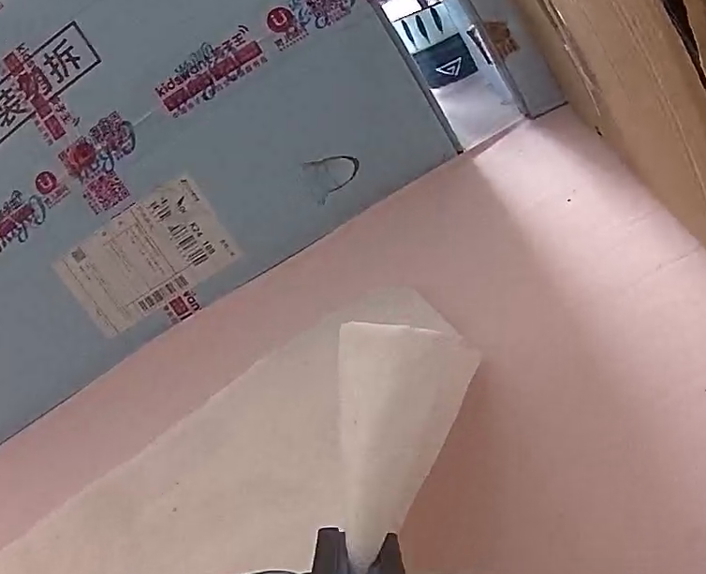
Give the depth of the spot at pixel (622, 109) relative to the camera. Answer: 265 mm
Measured from the camera, is the spot at pixel (353, 60) farther than the spot at pixel (242, 459)? Write 1 for yes and 0 for no. Answer: 1
i need the depth for the spot at pixel (64, 200) Answer: 476 mm
Estimate the real-world distance between the spot at pixel (353, 60) and the spot at pixel (622, 109). Answer: 228 mm
Of the two, the spot at pixel (210, 177) and the spot at pixel (462, 490), which one is farther back? Answer: The spot at pixel (210, 177)
Would you say the spot at pixel (265, 241) sits under 400 mm away from the camera? Write 1 for yes and 0 for no. Answer: 0
